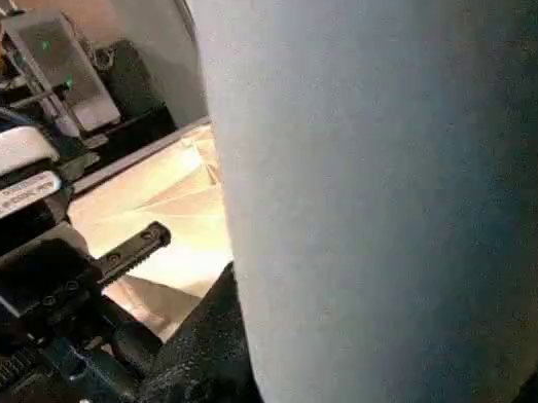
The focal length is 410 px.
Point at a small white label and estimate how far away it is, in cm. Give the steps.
Location: (23, 189)
Opposite edges: (18, 182), (29, 204)
Apparent size = sqrt((29 - 18)^2 + (204 - 182)^2) = 25 px
True size ≈ 1.1 cm
Distance = focal length * true size / apparent size = 410 * 1.1 / 25 = 18.0 cm
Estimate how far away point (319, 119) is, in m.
0.042
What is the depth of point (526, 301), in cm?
5.1
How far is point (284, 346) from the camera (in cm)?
6.2
